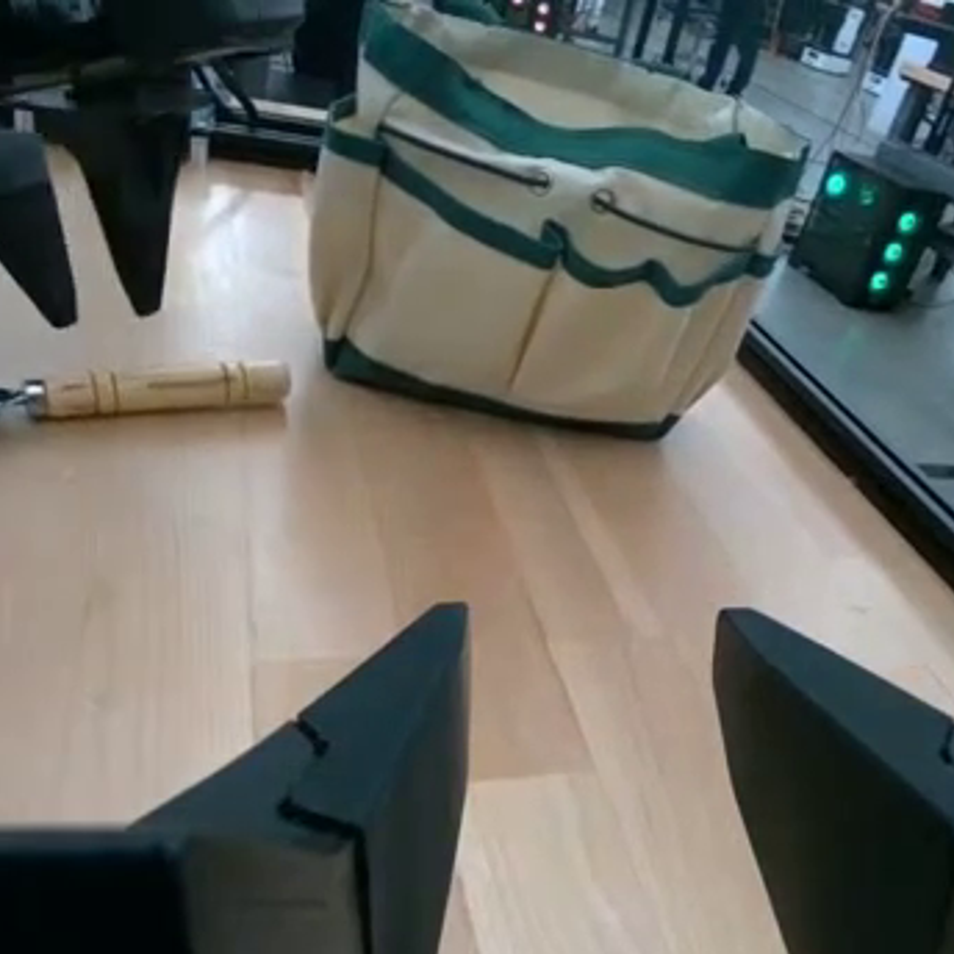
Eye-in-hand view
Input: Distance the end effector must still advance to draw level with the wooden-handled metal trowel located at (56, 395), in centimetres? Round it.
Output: Looks like 23cm.
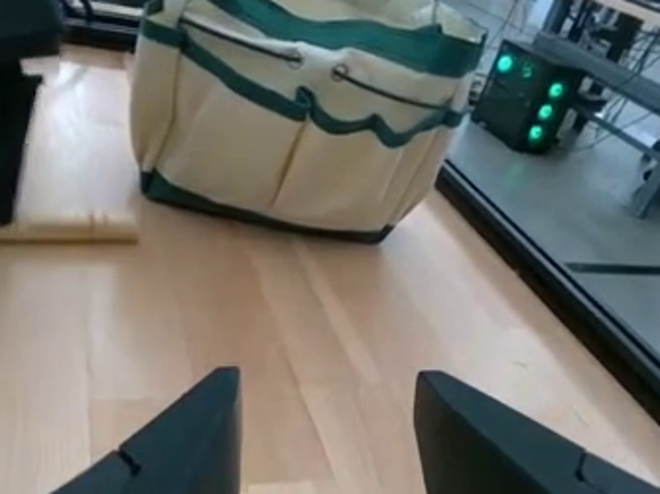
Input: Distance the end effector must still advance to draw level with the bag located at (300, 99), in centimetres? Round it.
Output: Looks like 26cm.
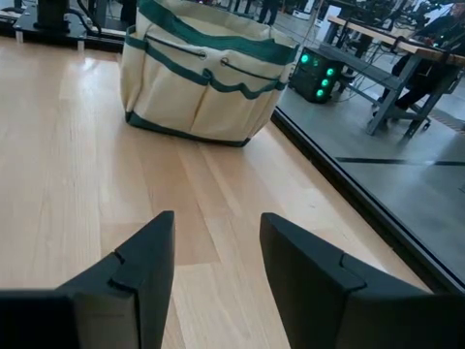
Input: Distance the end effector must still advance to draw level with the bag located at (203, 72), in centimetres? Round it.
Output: Looks like 25cm.
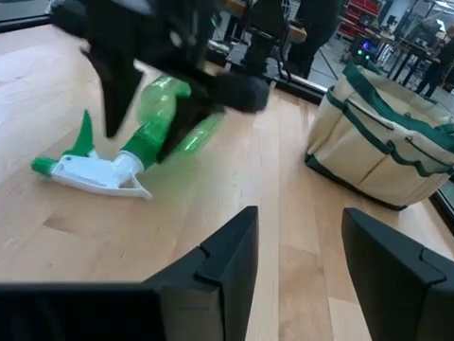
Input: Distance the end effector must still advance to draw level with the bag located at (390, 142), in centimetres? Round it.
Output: Looks like 27cm.
